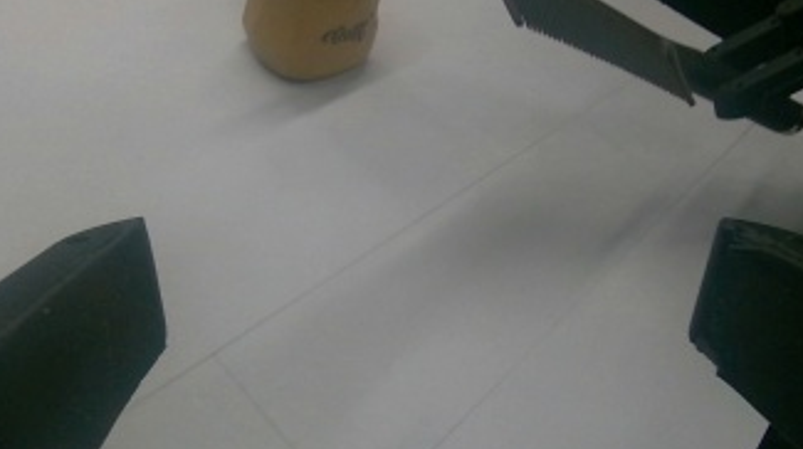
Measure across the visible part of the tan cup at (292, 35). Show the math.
Real size ≈ 7.9 cm
Opposite edges: (248, 35), (374, 35)
Size in pixels = 374 − 248 = 126 px
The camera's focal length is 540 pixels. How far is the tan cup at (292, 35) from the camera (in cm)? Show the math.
Depth = focal length × real size / size in pixels = 540 × 7.9 / 126 = 33.9 cm
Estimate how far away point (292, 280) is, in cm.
25.9
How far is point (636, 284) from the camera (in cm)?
30.5
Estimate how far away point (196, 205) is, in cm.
27.2
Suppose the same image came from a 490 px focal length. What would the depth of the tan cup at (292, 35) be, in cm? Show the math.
Depth = focal length × real size / size in pixels = 490 × 7.9 / 126 = 30.7 cm
